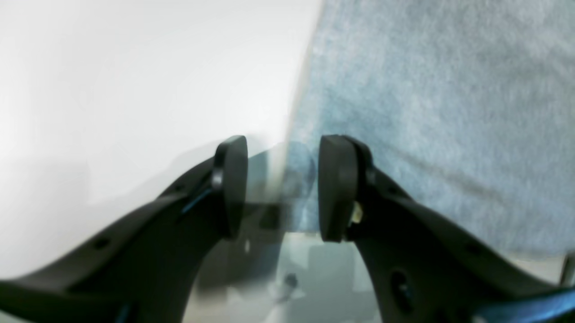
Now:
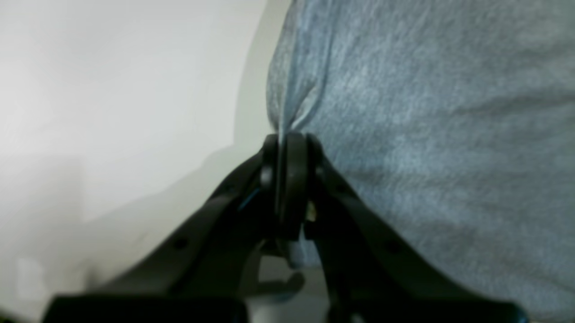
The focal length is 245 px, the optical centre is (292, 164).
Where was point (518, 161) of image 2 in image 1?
hidden
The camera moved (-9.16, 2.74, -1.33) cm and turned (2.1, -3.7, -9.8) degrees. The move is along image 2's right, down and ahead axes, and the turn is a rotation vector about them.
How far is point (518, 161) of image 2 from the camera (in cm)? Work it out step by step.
In image 1: hidden, so can't triangulate
Estimated depth ≈ 14.9 cm
